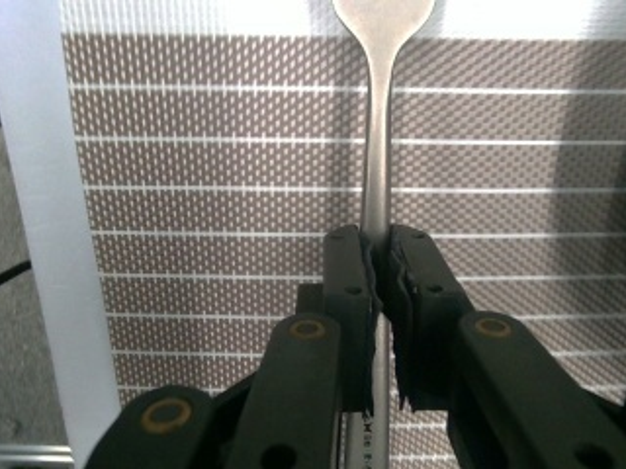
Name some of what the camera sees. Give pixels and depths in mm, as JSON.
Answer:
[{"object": "metal fork", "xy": [376, 137], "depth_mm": 107}, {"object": "striped grey placemat", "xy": [216, 196], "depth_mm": 118}]

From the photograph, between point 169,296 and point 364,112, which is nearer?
point 364,112

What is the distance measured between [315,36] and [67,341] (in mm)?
117

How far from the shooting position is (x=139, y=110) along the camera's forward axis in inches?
4.35

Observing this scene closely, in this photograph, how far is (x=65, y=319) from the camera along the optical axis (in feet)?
0.437

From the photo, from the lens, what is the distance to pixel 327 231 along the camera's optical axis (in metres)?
0.120

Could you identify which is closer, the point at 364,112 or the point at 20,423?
the point at 364,112

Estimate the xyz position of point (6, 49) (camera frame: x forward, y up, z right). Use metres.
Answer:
(0.107, 0.045, -0.075)

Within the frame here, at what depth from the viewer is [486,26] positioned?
3.97 inches

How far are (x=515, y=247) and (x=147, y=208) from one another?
0.343 ft

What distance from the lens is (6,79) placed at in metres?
0.110

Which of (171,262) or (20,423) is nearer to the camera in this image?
(171,262)

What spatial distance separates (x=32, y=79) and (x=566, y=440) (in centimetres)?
13.3

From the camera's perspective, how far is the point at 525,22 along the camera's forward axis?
0.329 ft

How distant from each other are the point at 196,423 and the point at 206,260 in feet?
0.239

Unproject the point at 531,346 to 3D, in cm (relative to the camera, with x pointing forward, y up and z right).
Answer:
(6.4, -1.8, 3.4)

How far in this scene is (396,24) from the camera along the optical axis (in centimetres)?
8.4

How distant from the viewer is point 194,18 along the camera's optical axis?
0.103 m
